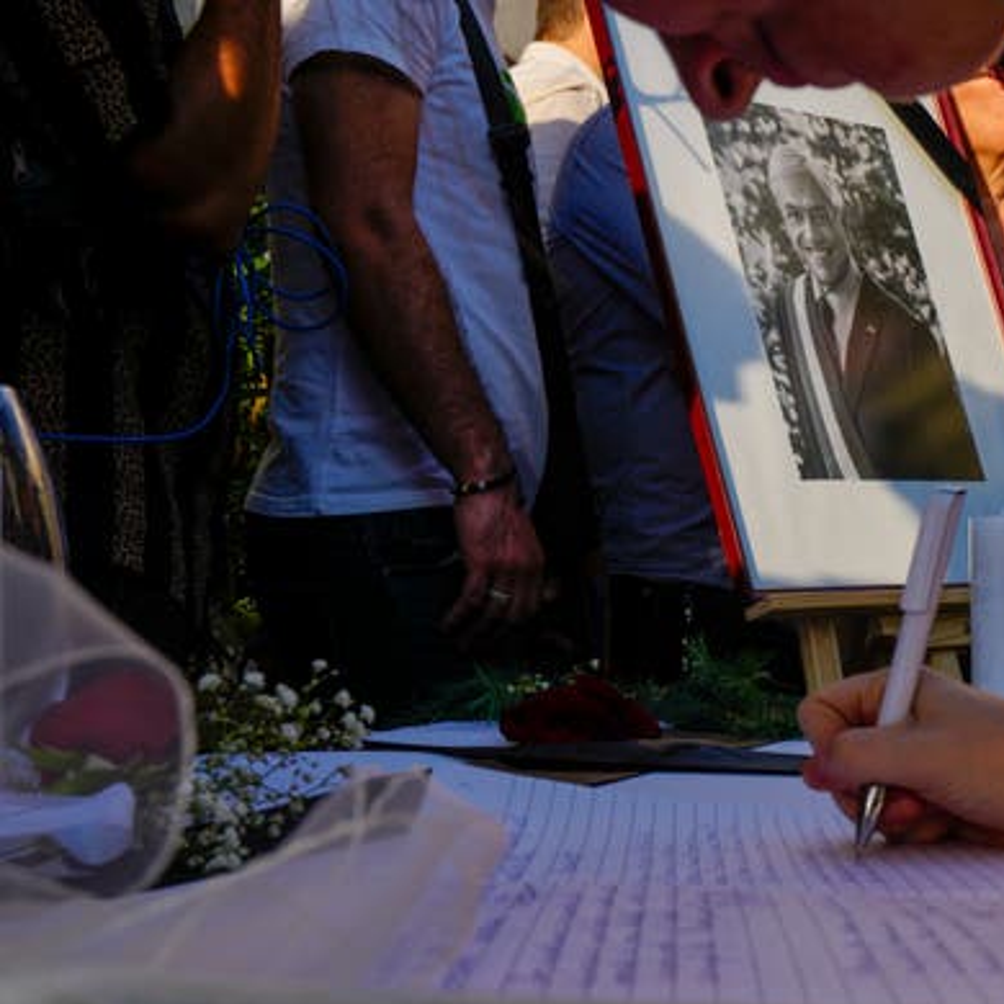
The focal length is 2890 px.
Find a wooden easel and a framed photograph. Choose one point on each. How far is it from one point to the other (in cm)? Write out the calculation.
Wooden easel: at (876, 629), depth ≈ 278.3 cm
Framed photograph: at (832, 328), depth ≈ 291.2 cm
Gap in the image plane ≈ 30.3 cm
Depth gap = 291.2 - 278.3 = 12.9 cm
Straight-line distance = √(gap in the image plane² + depth gap²) = √(30.3² + 12.9²) = 32.9 cm
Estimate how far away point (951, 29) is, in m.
1.563
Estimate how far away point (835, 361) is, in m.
2.893
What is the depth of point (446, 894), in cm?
137.0
